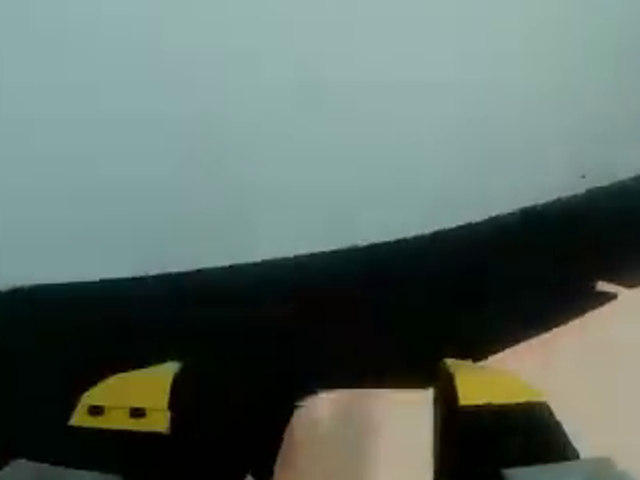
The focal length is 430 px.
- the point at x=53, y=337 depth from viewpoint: 33.2 centimetres
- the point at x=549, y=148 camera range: 46.5 centimetres
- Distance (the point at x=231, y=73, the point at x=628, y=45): 50.5 centimetres
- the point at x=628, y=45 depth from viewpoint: 41.5 centimetres
